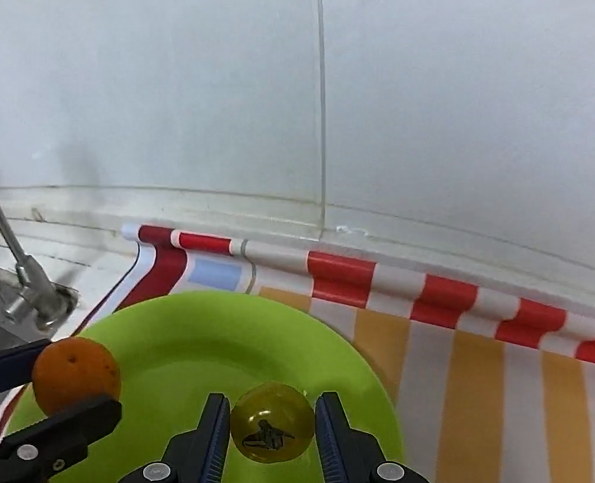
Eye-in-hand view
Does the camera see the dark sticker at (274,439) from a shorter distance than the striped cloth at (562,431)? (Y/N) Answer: Y.
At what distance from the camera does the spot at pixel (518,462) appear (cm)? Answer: The camera is 14 cm from the spot at pixel (518,462).
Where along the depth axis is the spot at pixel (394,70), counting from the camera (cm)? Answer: 17 cm, roughly.
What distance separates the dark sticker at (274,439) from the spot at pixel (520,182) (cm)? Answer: The distance is about 19 cm.
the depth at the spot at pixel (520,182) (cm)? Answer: About 18 cm from the camera.
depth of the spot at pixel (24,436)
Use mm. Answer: About 78 mm from the camera.
